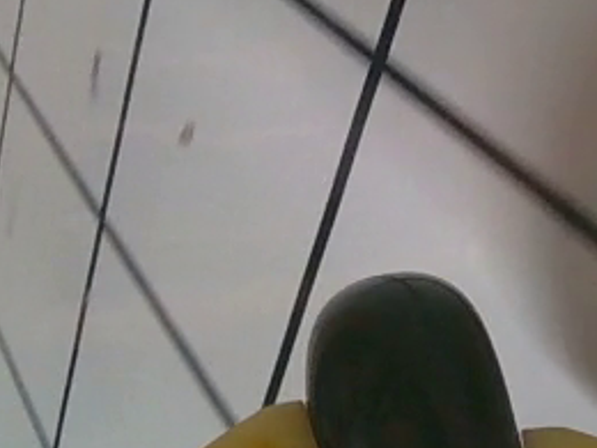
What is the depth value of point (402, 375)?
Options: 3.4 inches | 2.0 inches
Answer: 3.4 inches
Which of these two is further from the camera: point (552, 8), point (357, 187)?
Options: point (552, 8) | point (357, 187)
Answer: point (357, 187)
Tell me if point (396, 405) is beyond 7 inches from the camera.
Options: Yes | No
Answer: No
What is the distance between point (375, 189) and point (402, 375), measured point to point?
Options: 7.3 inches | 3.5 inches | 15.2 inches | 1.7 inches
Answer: 3.5 inches
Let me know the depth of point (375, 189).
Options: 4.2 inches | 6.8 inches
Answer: 6.8 inches
